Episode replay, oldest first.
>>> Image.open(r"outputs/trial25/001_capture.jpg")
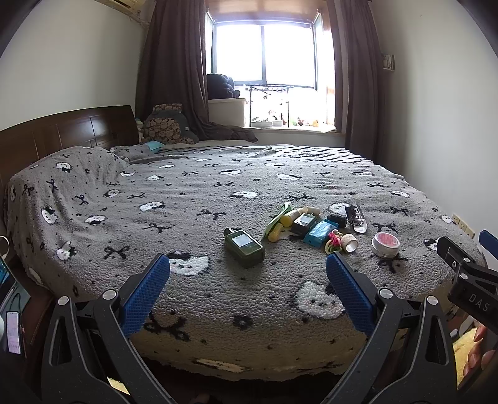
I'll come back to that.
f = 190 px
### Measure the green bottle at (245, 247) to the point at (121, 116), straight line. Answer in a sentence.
The segment joining the green bottle at (245, 247) and the point at (121, 116) has a length of 68.2 inches.

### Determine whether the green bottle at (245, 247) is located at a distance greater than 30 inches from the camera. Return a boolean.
False

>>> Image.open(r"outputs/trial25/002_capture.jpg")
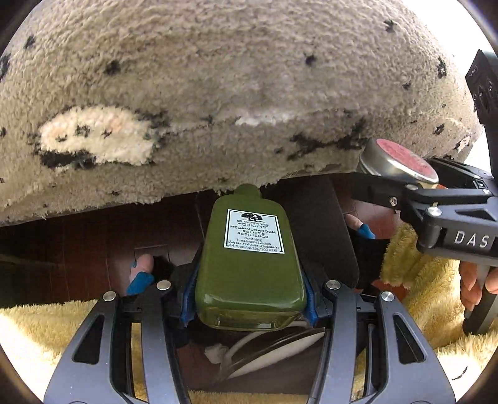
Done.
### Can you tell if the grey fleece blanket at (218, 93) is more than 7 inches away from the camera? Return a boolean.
False

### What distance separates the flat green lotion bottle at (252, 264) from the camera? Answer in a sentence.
Looking through the camera, the flat green lotion bottle at (252, 264) is about 3.2 inches away.

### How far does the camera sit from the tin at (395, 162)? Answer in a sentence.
The distance from the camera to the tin at (395, 162) is 3.5 inches.

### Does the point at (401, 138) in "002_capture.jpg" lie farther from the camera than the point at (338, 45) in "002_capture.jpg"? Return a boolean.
True

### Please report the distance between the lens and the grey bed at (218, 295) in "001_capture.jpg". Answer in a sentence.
Seen from the camera, the grey bed at (218, 295) in "001_capture.jpg" lies at a depth of 10.9 inches.

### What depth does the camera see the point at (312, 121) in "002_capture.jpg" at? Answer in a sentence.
The estimated depth of the point at (312, 121) in "002_capture.jpg" from the camera is 5.0 inches.

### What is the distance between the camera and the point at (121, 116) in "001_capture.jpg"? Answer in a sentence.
From the lens, the point at (121, 116) in "001_capture.jpg" is about 52.2 inches away.

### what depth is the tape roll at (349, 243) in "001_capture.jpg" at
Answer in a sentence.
From the lens, the tape roll at (349, 243) in "001_capture.jpg" is about 13.8 inches away.

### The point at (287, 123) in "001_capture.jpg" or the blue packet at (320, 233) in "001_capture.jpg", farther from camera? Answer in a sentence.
Between the blue packet at (320, 233) in "001_capture.jpg" and the point at (287, 123) in "001_capture.jpg", the one that lies farther from the camera is the point at (287, 123) in "001_capture.jpg".

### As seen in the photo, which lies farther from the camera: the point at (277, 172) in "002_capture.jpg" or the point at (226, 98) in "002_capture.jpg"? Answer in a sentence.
Ranking the point at (277, 172) in "002_capture.jpg" and the point at (226, 98) in "002_capture.jpg" by depth, the farther comes out as the point at (277, 172) in "002_capture.jpg".

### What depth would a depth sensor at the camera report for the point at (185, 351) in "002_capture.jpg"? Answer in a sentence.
Measured from the camera, the point at (185, 351) in "002_capture.jpg" is 13.2 inches away.

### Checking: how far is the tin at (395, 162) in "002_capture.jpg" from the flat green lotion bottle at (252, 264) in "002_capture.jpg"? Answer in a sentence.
The segment joining the tin at (395, 162) in "002_capture.jpg" and the flat green lotion bottle at (252, 264) in "002_capture.jpg" has a length of 4.0 inches.

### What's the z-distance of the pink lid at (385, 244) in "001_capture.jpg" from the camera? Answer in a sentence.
From where the picture was taken, the pink lid at (385, 244) in "001_capture.jpg" is about 12.3 inches away.

